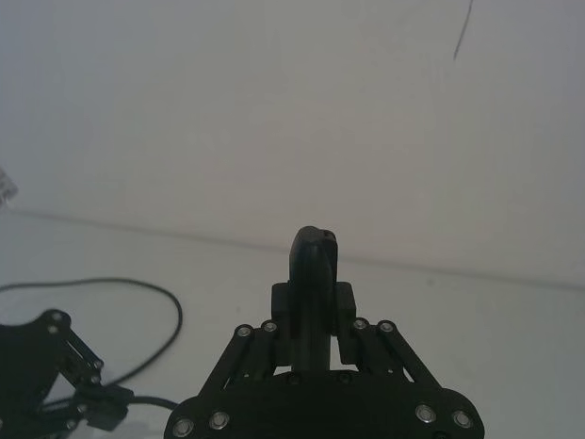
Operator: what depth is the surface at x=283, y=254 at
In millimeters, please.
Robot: 516 millimeters
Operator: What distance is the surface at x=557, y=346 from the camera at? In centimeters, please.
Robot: 37.3 centimeters
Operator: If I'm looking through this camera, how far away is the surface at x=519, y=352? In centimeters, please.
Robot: 36.8 centimeters
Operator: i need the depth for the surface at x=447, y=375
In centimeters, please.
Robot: 34.9 centimeters
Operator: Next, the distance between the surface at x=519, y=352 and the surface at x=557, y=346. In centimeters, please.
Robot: 4.2 centimeters
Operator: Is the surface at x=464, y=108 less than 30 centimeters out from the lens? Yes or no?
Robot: no
